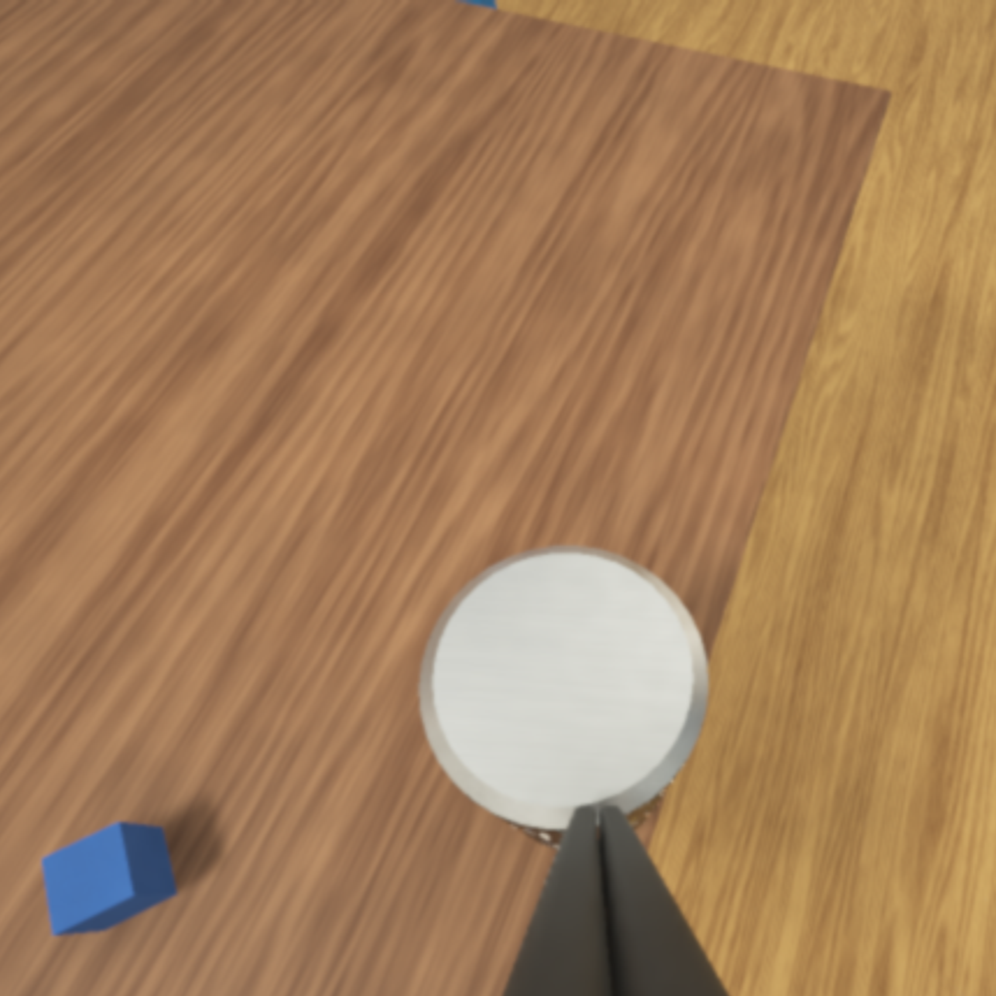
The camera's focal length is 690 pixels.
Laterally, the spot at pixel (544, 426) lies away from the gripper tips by 0.017 meters to the left.
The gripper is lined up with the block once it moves 0.157 meters to the left and 0.066 meters down.
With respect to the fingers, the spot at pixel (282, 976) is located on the left.
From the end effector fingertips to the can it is 0.030 meters.
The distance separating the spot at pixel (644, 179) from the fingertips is 0.388 meters.
